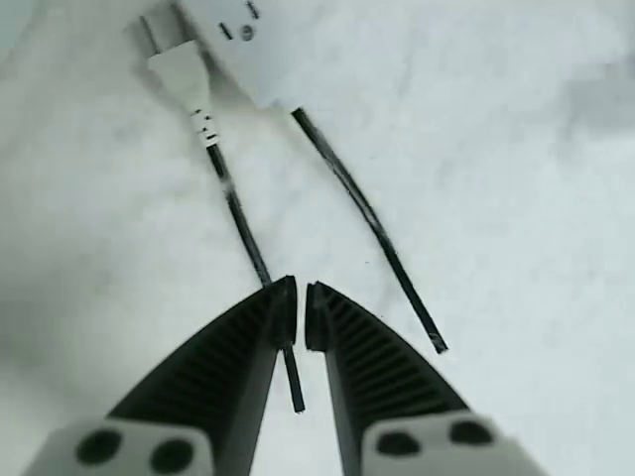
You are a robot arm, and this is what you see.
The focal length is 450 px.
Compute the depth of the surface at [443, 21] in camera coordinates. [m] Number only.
0.185
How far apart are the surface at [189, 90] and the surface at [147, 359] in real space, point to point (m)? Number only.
0.124
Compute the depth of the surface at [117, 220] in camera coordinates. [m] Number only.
0.195
